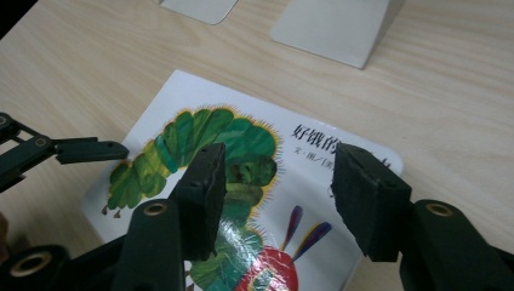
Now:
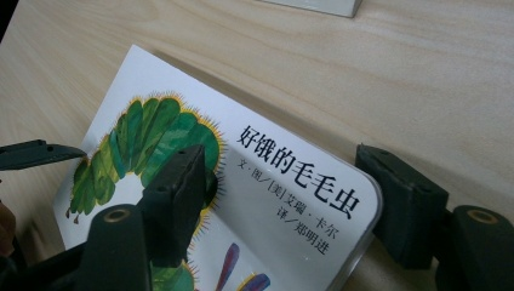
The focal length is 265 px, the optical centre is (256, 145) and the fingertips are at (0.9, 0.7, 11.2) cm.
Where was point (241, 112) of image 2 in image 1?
[292, 115]
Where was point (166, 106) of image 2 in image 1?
[219, 114]
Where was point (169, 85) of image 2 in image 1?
[220, 98]
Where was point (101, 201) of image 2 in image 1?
[149, 195]
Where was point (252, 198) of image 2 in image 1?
[309, 172]
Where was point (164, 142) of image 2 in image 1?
[219, 141]
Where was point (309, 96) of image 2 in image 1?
[330, 115]
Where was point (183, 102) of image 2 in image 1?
[236, 111]
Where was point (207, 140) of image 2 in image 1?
[263, 136]
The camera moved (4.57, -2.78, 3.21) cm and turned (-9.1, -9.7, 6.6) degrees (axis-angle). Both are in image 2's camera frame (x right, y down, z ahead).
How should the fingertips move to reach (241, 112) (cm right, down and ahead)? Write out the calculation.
Same point in image 1: (292, 115)
Lens distortion: small
With the camera's turn undone = (292, 115) rotated by (9.1, 9.7, -6.6) degrees = (335, 62)
Parallax in x = 335 − 241 = 94 px
Pixels from centre = 335 − 256 = 79 px
Depth = (focal length × move right − pixels from centre × move ahead) ÷ parallax = (265 × 4.57 − 79 × 3.21) ÷ 94 = (1211.05 − 253.59) ÷ 94 = 957.46 ÷ 94 = 10.2 cm
Right of the camera = (x − centre x) × depth ÷ focal length = (241 − 256) × 10.2 ÷ 265 = -0.6 cm
Down from the camera = (y − centre y) × depth ÷ focal length = (112 − 145) × 10.2 ÷ 265 = -1.3 cm
From the fingertips = (right, down, depth) − fingertips = (-0.6, -1.3, 10.2) − (0.9, 0.7, 11.2) = (-1.5, -2.0, -1.0) cm
Between the fingers? no
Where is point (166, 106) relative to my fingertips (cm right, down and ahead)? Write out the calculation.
Same point in image 1: (219, 114)
Lens distortion: small
With the camera's turn undone = (219, 114) rotated by (9.1, 9.7, -6.6) degrees = (258, 73)
Parallax in x = 258 − 166 = 92 px
Pixels from centre = 258 − 256 = 2 px
Depth = (focal length × move right − pixels from centre × move ahead) ÷ parallax = (265 × 4.57 − 2 × 3.21) ÷ 92 = (1211.05 − 6.42) ÷ 92 = 1204.63 ÷ 92 = 13.1 cm
Right of the camera = (x − centre x) × depth ÷ focal length = (166 − 256) × 13.1 ÷ 265 = -4.4 cm
Down from the camera = (y − centre y) × depth ÷ focal length = (106 − 145) × 13.1 ÷ 265 = -1.9 cm
From the fingertips = (right, down, depth) − fingertips = (-4.4, -1.9, 13.1) − (0.9, 0.7, 11.2) = (-5.3, -2.6, 1.9) cm
Between the fingers? no
